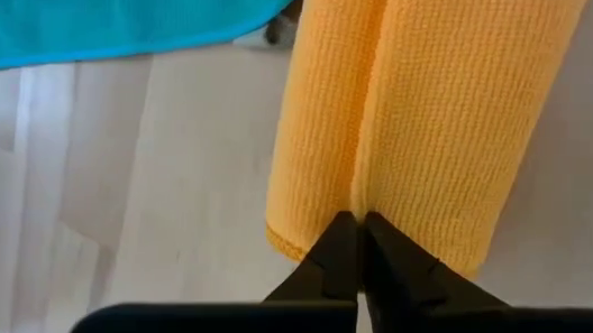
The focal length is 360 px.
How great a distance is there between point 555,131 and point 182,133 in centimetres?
15.0

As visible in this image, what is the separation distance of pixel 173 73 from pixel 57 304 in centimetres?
16.6

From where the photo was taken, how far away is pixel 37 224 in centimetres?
22.9

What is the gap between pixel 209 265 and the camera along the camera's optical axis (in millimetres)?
177

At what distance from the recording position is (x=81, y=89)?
0.647 ft

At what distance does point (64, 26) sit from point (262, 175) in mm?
137

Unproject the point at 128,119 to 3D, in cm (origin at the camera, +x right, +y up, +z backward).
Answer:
(-8.3, 2.4, -18.6)

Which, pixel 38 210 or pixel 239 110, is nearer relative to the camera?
pixel 239 110

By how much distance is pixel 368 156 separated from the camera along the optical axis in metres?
0.106

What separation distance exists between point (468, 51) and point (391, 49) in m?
0.021

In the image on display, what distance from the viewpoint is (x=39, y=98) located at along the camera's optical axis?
0.696ft

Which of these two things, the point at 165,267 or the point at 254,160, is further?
the point at 165,267

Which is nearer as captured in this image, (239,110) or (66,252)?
(239,110)

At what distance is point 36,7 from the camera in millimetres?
204

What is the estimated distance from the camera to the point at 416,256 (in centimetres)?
7.0

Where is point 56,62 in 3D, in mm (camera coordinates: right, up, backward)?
(-128, 56, -203)

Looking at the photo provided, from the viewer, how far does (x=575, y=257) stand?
112 mm
